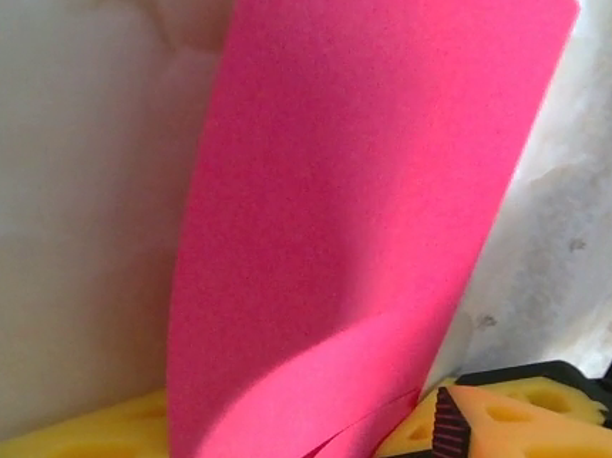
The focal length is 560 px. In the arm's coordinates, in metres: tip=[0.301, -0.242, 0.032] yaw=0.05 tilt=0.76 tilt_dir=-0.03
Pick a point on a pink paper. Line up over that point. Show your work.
Pink paper: at (396, 41)
Going straight down, the gripper lands at: (307, 389)
Error right in the image ≈ 0.023 m
Error up in the image ≈ 0.055 m
Image right, in the arm's axes = (cos(yaw), sin(yaw)) = (cos(0.05), sin(0.05)) = (0.999, 0.050)
Image up, in the arm's axes = (-sin(yaw), cos(yaw)) = (-0.050, 0.999)
Move = error right × image right + error up × image up = 0.023 × (0.999, 0.050) + 0.055 × (-0.050, 0.999) = (0.020, 0.056) m
New position = tip + move = (0.301, -0.242) + (0.020, 0.056) = (0.321, -0.186) m
Distance to move = √(0.020² + 0.056²) = 0.059 m
Lined up before the move (within 0.02 m)? 0.059 ≥ 0.02, so no
